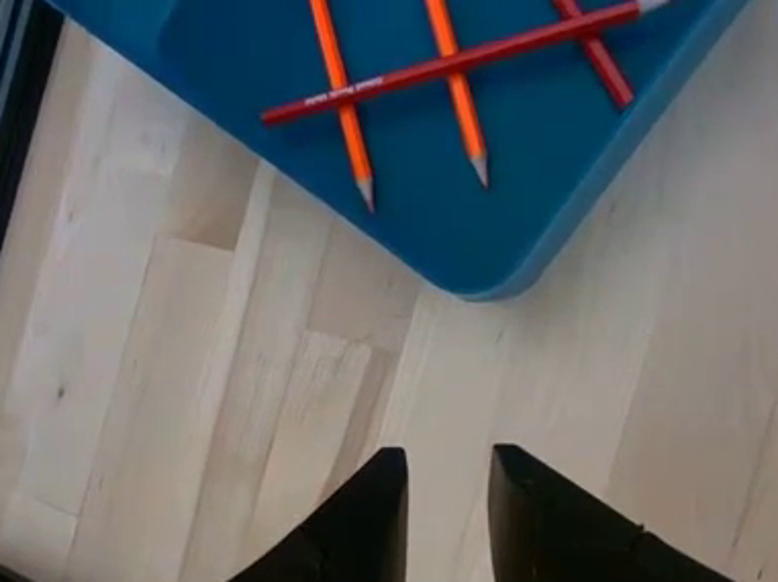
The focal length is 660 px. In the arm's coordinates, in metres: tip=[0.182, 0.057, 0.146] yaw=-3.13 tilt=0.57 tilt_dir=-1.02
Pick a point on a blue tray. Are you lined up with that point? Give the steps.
Blue tray: at (223, 43)
Going straight down, the gripper lands at: (541, 464)
Error right in the picture ≈ -0.145 m
Error up in the picture ≈ 0.205 m
Picture right, in the arm's axes = (cos(yaw), sin(yaw)) = (cos(-3.13), sin(-3.13)) = (-1.000, -0.012)
Picture up, in the arm's axes = (-sin(yaw), cos(yaw)) = (0.012, -1.000)
Move = error right * picture right + error up * picture up = -0.145 * (-1.000, -0.012) + 0.205 * (0.012, -1.000) = (0.147, -0.203) m
Goal = tip + move = (0.182, 0.057) + (0.147, -0.203) = (0.329, -0.146) m
Distance to move = sqrt(0.147^2 + (-0.203)^2) = 0.251 m
Lined up (within 0.02 m)? 0.251 >= 0.02, so no
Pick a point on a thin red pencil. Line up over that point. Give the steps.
Thin red pencil: at (576, 29)
Going straight down, the gripper lands at: (541, 464)
Error right in the picture ≈ 0.022 m
Error up in the picture ≈ 0.169 m
Picture right, in the arm's axes = (cos(yaw), sin(yaw)) = (cos(-3.13), sin(-3.13)) = (-1.000, -0.012)
Picture up, in the arm's axes = (-sin(yaw), cos(yaw)) = (0.012, -1.000)
Move = error right * picture right + error up * picture up = 0.022 * (-1.000, -0.012) + 0.169 * (0.012, -1.000) = (-0.020, -0.169) m
Goal = tip + move = (0.182, 0.057) + (-0.020, -0.169) = (0.162, -0.112) m
Distance to move = sqrt((-0.020)^2 + (-0.169)^2) = 0.170 m
Lined up before moving (within 0.02 m)? 0.170 >= 0.02, so no
